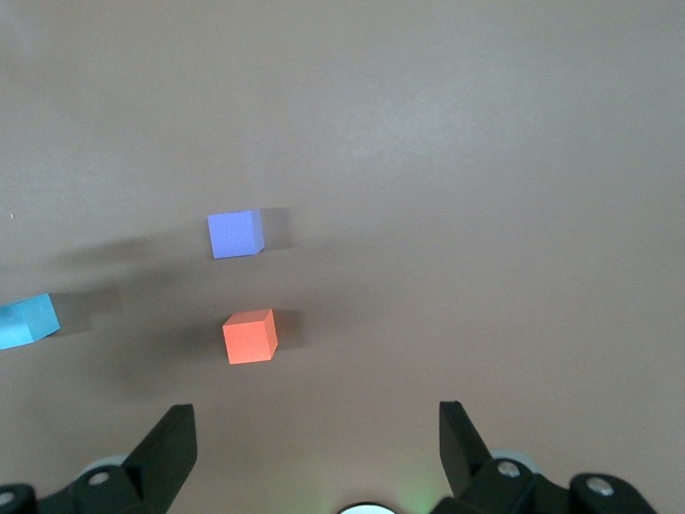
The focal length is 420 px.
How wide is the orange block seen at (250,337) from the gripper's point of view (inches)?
Approximately 2.8 in.

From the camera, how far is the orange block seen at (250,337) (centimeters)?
Approximately 59.6 cm.

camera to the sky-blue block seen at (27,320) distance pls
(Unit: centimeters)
Approximately 59.8 cm.

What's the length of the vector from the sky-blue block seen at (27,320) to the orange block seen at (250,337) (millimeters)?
Approximately 329 mm.

